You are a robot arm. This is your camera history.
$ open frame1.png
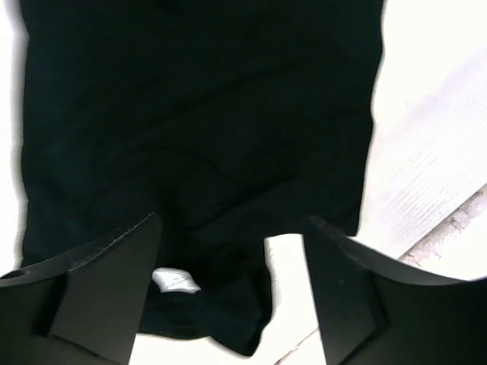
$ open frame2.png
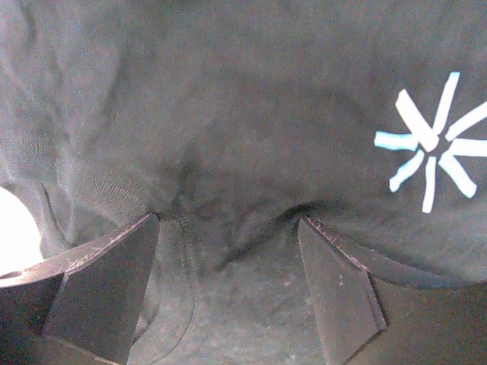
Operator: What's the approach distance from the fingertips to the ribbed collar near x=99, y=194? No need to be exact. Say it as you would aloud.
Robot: eleven millimetres
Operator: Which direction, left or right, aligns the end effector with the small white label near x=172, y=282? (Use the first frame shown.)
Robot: left
